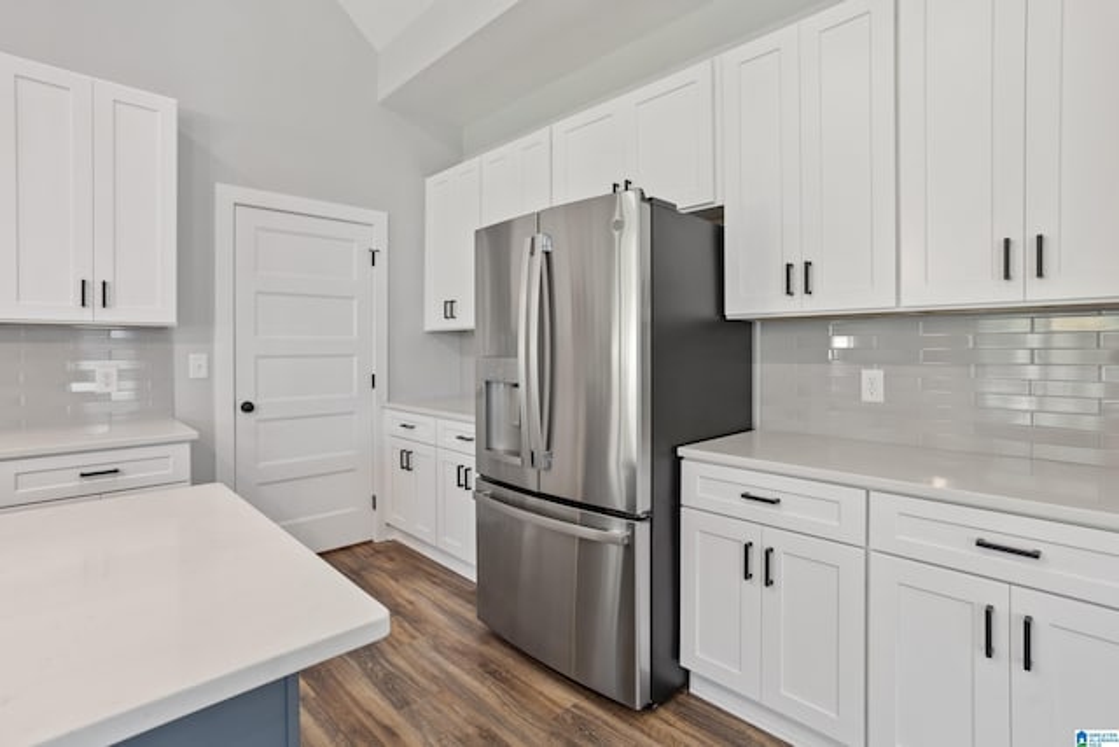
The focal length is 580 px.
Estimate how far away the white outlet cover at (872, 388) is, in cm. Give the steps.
Opposite edges: (872, 368), (872, 403)
Real size ~ 13.4 cm
Size in the image = 403 - 368 = 35 px
Depth = focal length * real size / size in the image = 580 * 13.4 / 35 = 222.1 cm
